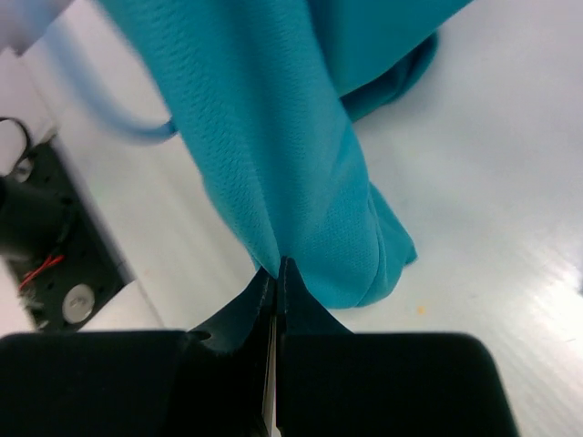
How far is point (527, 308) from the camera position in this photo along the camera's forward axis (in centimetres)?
18.7

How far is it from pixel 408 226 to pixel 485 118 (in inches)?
3.25

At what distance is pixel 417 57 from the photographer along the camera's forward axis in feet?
0.79

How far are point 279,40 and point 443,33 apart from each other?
0.20 m

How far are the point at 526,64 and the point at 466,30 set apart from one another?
0.154ft

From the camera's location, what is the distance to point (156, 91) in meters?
0.33

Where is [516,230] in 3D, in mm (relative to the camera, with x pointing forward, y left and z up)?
(199, -125, -5)

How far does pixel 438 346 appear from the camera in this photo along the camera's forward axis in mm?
33

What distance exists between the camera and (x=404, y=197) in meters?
0.23

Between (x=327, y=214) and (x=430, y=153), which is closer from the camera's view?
(x=327, y=214)

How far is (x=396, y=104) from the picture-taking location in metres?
0.24

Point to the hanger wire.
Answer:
(109,105)

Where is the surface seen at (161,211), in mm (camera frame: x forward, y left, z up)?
(291, 107, 8)

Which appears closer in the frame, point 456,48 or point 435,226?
point 435,226

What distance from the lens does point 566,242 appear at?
189 millimetres

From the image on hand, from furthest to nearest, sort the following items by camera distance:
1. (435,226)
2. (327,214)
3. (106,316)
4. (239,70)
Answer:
(106,316) → (435,226) → (327,214) → (239,70)

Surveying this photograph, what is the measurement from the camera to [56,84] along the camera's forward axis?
0.39 meters

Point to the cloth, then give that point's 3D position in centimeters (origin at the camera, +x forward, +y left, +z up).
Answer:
[301,137], at (11.3, -0.2, 2.6)

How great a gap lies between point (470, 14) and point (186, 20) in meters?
0.24
